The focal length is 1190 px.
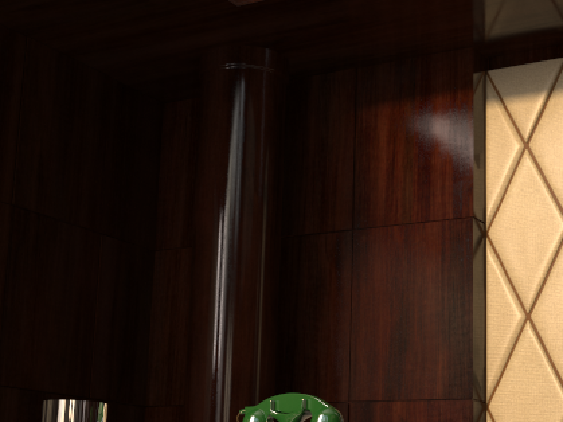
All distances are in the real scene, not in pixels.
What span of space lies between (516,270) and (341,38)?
992mm

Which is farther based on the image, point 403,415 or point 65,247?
point 65,247

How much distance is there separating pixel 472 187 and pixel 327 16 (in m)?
0.75

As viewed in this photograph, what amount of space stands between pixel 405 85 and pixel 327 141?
0.35m

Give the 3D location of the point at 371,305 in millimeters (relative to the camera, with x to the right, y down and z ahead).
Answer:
(311, 328, 4108)

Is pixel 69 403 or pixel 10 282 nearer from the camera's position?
pixel 69 403

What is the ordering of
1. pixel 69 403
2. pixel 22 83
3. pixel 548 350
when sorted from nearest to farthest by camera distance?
pixel 69 403, pixel 548 350, pixel 22 83

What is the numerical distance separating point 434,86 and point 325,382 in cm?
110

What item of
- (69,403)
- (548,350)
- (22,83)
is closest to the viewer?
(69,403)

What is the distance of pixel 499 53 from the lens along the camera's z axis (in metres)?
4.19

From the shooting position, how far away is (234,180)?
4098 mm

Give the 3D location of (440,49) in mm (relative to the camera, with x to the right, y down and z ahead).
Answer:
(554, -565, 4172)

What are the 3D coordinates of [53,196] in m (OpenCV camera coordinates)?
(-0.81, -0.05, 4.22)

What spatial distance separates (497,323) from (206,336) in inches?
38.3

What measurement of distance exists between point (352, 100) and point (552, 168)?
79 centimetres

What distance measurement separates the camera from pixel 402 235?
4.11 m

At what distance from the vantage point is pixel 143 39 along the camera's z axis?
4192 mm

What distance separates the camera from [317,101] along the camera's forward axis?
4428 mm

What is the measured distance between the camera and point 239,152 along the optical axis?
13.5 ft

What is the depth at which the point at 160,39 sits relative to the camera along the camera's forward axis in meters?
4.19

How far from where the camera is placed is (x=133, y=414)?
14.7 ft

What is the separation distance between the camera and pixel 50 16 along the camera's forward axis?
403cm
